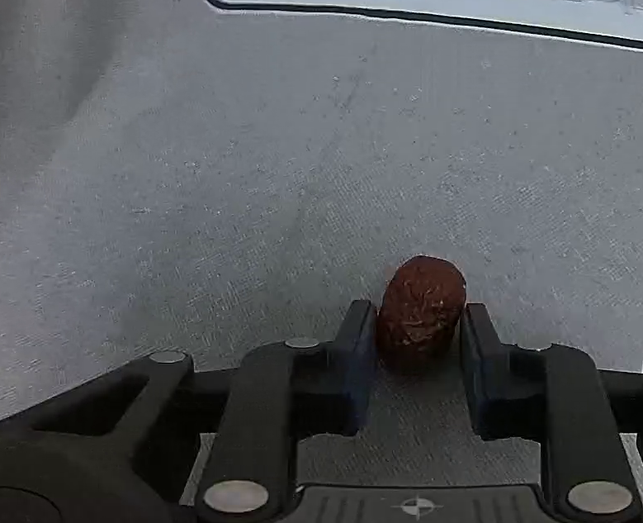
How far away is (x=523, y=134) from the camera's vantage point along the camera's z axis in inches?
8.23

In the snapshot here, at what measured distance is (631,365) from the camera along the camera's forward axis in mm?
159

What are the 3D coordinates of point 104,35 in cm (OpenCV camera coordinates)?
(-9.9, -9.5, 24.8)

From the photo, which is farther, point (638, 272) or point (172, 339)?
point (172, 339)

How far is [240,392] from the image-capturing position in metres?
0.087

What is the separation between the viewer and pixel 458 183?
0.204 meters

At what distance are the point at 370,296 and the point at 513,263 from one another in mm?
46

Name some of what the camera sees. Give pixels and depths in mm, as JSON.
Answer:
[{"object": "grey cloth", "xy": [13, 113], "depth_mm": 225}, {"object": "small wrinkled brown fruit", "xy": [423, 315], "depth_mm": 143}]

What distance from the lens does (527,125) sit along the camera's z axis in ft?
0.690

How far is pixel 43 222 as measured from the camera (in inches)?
8.99

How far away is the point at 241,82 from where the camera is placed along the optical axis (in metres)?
0.251

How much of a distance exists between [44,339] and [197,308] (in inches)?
2.39

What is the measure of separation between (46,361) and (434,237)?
14.1 cm

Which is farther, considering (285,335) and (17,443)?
(285,335)

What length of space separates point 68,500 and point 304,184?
6.60 inches

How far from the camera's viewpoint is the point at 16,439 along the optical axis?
2.75 inches

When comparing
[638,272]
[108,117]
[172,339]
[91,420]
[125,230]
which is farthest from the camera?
[108,117]

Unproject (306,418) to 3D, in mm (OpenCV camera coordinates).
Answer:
(-3, 26, 99)
